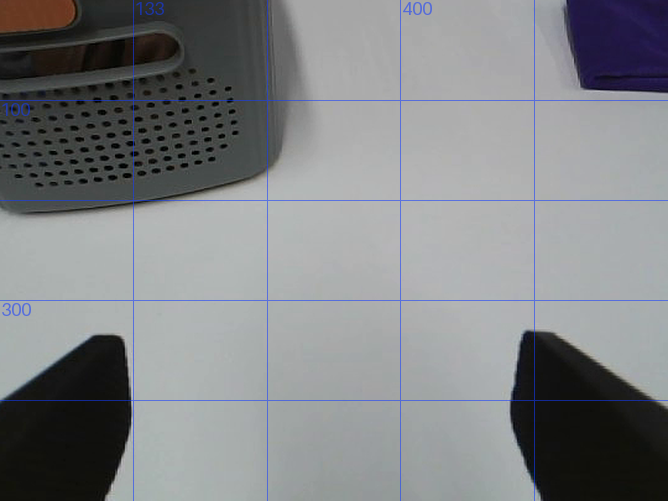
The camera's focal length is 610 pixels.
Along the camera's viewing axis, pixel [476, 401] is 0.382 m out.
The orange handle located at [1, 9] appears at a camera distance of 0.314 m.
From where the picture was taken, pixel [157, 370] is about 0.394 m away.
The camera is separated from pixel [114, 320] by 0.416 m.
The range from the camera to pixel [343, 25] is 0.619 m.
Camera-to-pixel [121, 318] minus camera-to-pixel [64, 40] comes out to 0.079 m.
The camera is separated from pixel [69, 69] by 0.371 m.
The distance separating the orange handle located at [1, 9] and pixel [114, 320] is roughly 0.203 m.
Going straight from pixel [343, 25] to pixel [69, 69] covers 0.325 m.
